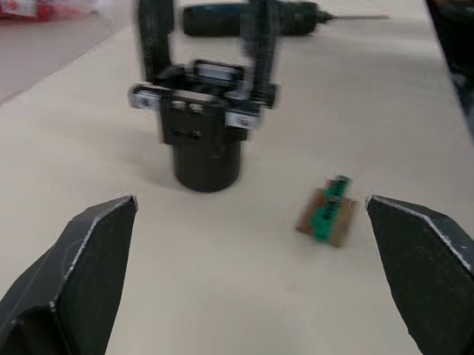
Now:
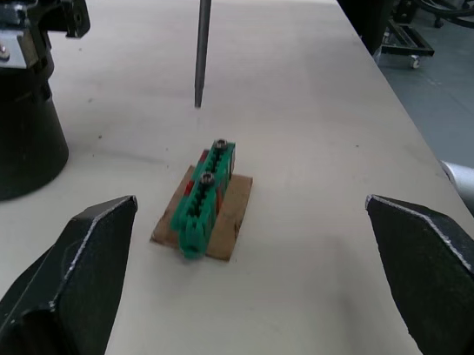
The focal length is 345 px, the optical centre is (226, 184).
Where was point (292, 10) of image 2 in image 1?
[399, 63]
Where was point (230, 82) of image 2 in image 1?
[344, 128]
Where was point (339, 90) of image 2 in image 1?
[427, 145]
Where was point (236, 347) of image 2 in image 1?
[343, 291]
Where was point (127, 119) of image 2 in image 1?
[274, 149]
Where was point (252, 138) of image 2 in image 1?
[358, 175]
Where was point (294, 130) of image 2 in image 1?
[388, 173]
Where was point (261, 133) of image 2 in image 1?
[365, 172]
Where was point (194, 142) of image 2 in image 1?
[319, 172]
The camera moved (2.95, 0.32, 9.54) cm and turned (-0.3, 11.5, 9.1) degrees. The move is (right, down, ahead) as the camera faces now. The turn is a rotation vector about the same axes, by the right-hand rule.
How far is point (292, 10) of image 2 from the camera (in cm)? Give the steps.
Match in image 1: (399, 63)
Lens distortion: small
Without the rotation = (399, 63) rotated by (0.3, -11.5, -9.1) degrees = (300, 51)
Disparity in y = 51 - 10 = 41 px
Pixels from centre = 51 - 184 = -133 px
Depth = (focal length * move down - pixels from centre * move ahead) / disparity = (345 * 0.32 - (-133) * 9.54) / 41 = (110.4 - (-1268.82)) / 41 = 1379.22 / 41 = 33.6 cm
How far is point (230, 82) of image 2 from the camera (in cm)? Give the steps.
Match in image 1: (344, 128)
Lens distortion: small
Without the rotation = (344, 128) rotated by (0.3, -11.5, -9.1) degrees = (261, 117)
Disparity in y = 117 - 82 = 35 px
Pixels from centre = 117 - 184 = -67 px
Depth = (focal length * move down - pixels from centre * move ahead) / disparity = (345 * 0.32 - (-67) * 9.54) / 35 = (110.4 - (-639.18)) / 35 = 749.58 / 35 = 21.4 cm
